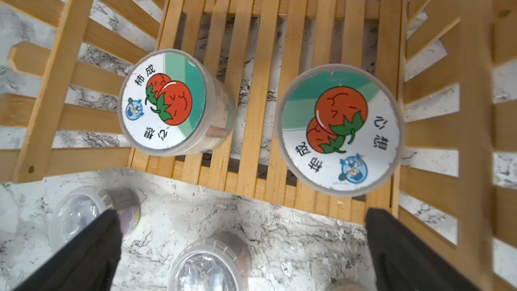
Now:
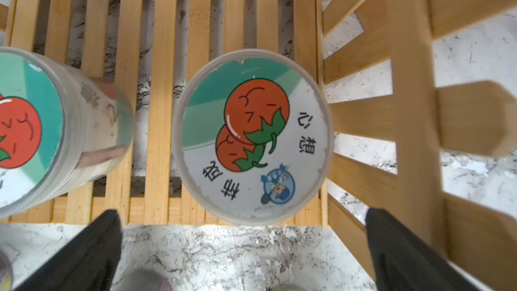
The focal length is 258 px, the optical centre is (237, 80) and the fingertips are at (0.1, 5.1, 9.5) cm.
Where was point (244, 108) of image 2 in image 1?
[330, 107]
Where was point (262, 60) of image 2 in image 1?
[347, 73]
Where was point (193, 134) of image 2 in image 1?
[290, 120]
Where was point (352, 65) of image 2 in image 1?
[429, 87]
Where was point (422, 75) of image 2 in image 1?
[482, 94]
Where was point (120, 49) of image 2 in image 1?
[230, 59]
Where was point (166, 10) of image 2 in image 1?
[267, 31]
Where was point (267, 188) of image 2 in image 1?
[344, 169]
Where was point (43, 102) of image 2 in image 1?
[194, 86]
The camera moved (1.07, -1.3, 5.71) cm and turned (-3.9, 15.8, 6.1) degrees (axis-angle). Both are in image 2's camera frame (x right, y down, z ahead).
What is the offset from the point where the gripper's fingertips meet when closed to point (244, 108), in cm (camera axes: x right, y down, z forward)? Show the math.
In image 1: (330, 107)
Lens distortion: small
Without the rotation = (330, 107) rotated by (3.9, -15.8, -6.1) degrees = (256, 82)
Shift in y = 82 - 108 = -26 px
Pixels from centre = 82 - 80 = 2 px
Depth = (focal length × move down - pixels from centre × move ahead) / shift = (258 × (-1.3) - 2 × 5.71) / (-26) = (-335.4 - 11.42) / (-26) = -346.82 / (-26) = 13.3 cm
Right of the camera = (x - centre x) × depth / focal length = (244 - 237) × 13.3 / 258 = 0.4 cm
Down from the camera = (y - centre y) × depth / focal length = (108 - 80) × 13.3 / 258 = 1.4 cm
From the fingertips = (right, down, depth) - fingertips = (0.4, 1.4, 13.3) - (0.1, 5.1, 9.5) = (0.3, -3.7, 3.8) cm
Would the fingertips close on that exact spot? no
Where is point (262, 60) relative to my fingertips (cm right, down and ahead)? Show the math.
In image 1: (347, 73)
Lens distortion: small
Without the rotation = (347, 73) rotated by (3.9, -15.8, -6.1) degrees = (268, 49)
Shift in y = 49 - 60 = -11 px
Pixels from centre = 49 - 80 = -31 px
Depth = (focal length × move down - pixels from centre × move ahead) / shift = (258 × (-1.3) - (-31) × 5.71) / (-11) = (-335.4 - (-177.01)) / (-11) = -158.39 / (-11) = 14.4 cm
Right of the camera = (x - centre x) × depth / focal length = (262 - 237) × 14.4 / 258 = 1.4 cm
Down from the camera = (y - centre y) × depth / focal length = (60 - 80) × 14.4 / 258 = -1.1 cm
From the fingertips = (right, down, depth) - fingertips = (1.4, -1.1, 14.4) - (0.1, 5.1, 9.5) = (1.3, -6.2, 4.9) cm
Would the fingertips close on that exact spot? no
